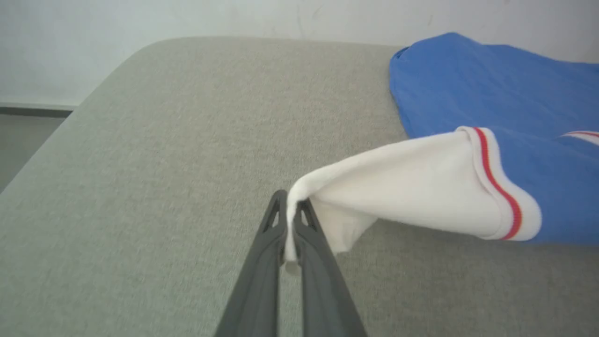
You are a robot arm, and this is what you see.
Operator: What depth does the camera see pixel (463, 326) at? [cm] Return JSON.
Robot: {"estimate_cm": 14.4}
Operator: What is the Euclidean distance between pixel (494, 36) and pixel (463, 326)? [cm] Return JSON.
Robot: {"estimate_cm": 57.8}
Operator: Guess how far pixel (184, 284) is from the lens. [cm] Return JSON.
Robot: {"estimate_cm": 16.2}
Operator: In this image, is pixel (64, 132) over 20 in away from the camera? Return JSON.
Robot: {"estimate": false}
